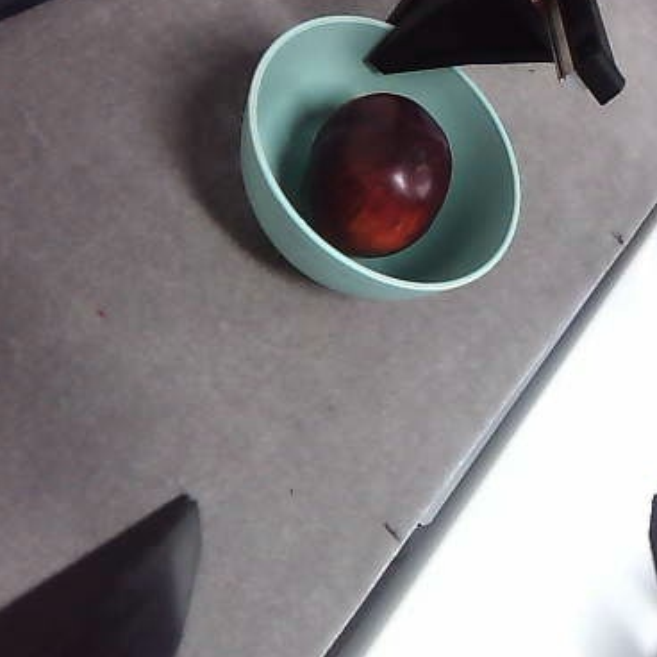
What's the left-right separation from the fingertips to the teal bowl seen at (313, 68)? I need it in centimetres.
5 cm left

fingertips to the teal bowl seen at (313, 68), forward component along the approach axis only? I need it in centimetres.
around 25 cm

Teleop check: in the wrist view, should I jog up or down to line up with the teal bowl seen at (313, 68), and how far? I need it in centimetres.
5 cm up

